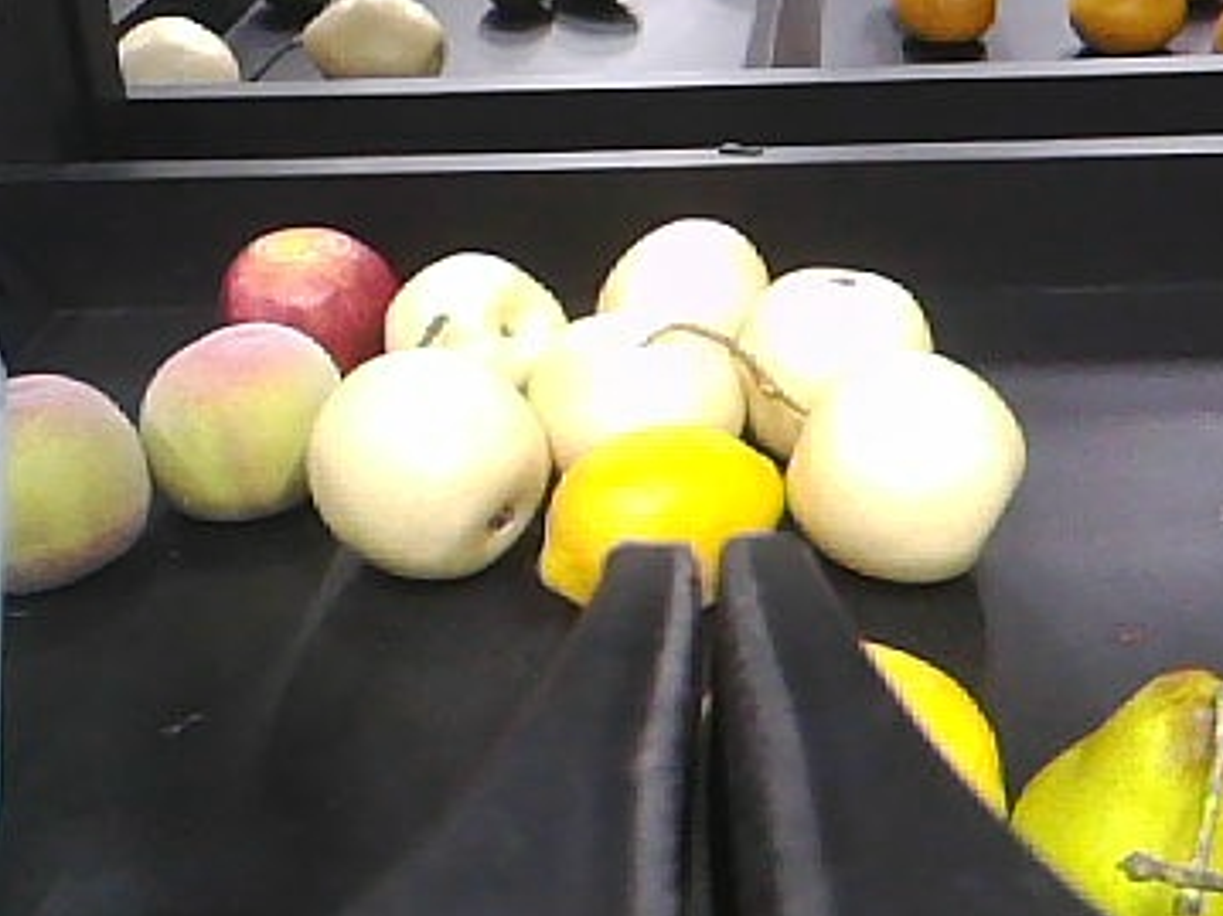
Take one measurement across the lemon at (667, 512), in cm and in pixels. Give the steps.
True size ≈ 8.2 cm
Opposite edges: (547, 519), (781, 507)
Size in the image = √((781 − 547)² + (519 − 507)²) = 234 px
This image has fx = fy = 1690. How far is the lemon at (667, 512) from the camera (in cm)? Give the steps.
Distance from the camera = focal length × true size ÷ size in the image = 1690 × 8.2 ÷ 234 = 59.2 cm
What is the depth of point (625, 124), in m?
0.924
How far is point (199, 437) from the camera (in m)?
0.637
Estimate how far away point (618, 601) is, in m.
0.106
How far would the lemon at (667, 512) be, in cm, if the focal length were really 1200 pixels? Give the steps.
Distance from the camera = focal length × true size ÷ size in the image = 1200 × 8.2 ÷ 234 = 42.1 cm
